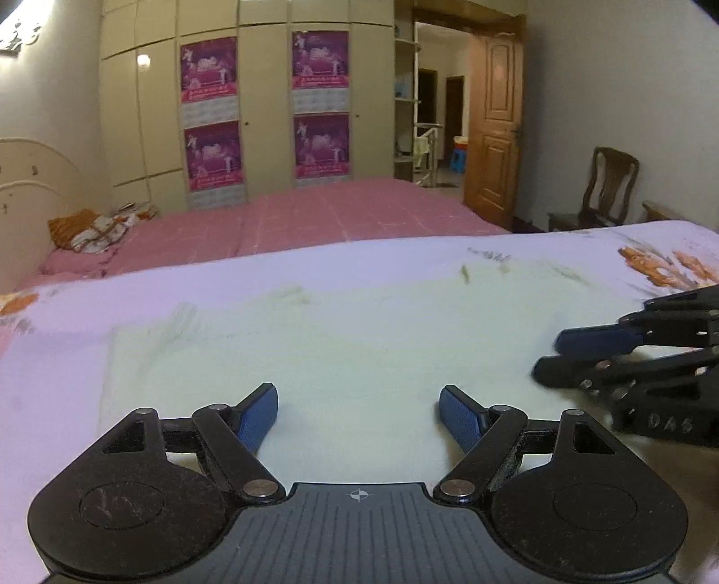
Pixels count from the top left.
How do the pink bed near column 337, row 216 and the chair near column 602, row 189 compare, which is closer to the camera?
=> The pink bed.
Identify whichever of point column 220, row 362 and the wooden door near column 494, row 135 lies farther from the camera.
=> The wooden door near column 494, row 135.
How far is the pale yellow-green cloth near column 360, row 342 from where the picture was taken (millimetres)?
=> 173 mm.
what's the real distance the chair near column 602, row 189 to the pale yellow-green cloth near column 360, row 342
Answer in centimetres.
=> 264.3 cm.
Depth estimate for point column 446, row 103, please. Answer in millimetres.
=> 5174 mm.
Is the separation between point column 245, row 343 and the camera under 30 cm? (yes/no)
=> Yes.
